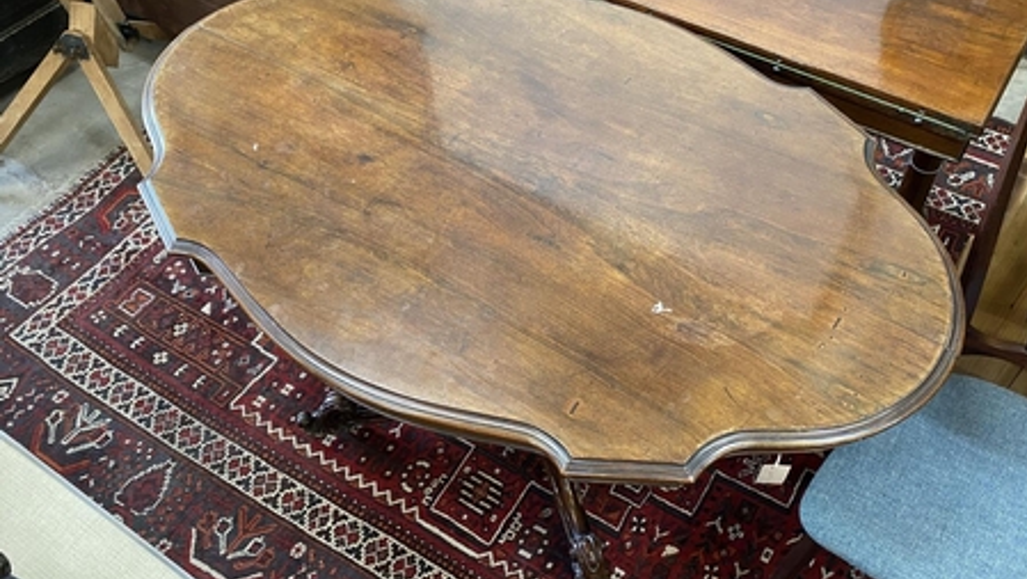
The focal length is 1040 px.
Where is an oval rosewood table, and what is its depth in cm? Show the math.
Pixel: (547, 227)
Opposite edges: (149, 104), (952, 358)
Size in the image = sqrt((952 - 149)^2 + (358 - 104)^2) = 842 px
Real size: about 119.6 cm
Depth = focal length * real size / size in the image = 1040 * 119.6 / 842 = 147.7 cm
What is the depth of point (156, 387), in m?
2.053
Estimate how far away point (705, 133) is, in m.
1.580
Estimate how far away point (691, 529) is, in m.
1.857
